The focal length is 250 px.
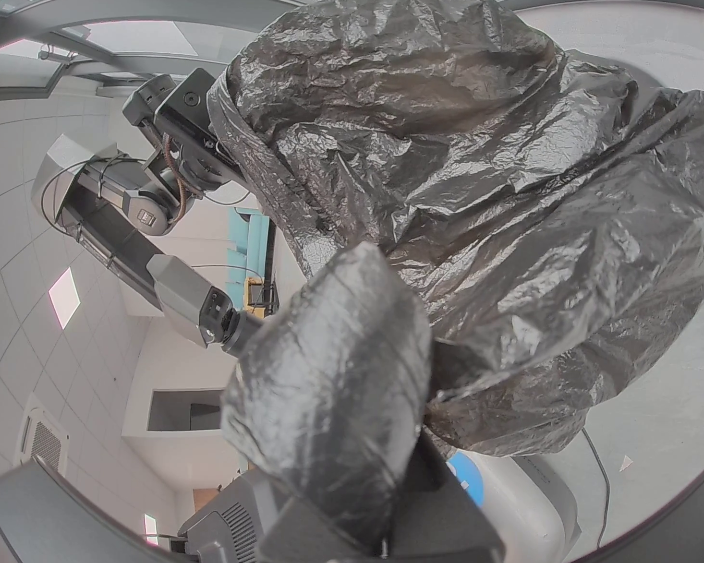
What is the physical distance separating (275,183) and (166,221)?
0.189 m

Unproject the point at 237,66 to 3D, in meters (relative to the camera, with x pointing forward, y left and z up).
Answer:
(0.100, 0.065, 0.113)

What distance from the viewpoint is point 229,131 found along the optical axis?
0.401 ft

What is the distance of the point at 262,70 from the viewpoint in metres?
0.100

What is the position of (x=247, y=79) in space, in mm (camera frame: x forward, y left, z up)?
(103, 58, 104)

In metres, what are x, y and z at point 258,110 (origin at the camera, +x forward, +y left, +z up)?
(0.112, 0.052, 0.090)

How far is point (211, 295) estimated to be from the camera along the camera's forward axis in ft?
1.267

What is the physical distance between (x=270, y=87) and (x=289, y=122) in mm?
22

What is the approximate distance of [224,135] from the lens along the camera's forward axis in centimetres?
12.5

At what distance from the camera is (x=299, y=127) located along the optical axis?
12.4 centimetres

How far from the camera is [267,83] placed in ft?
0.340

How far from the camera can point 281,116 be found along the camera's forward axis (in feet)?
0.388

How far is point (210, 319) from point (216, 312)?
0.053ft

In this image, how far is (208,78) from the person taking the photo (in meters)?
0.131

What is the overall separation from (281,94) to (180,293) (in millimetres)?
357

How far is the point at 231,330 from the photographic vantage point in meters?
0.403

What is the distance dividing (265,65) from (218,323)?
1.244ft
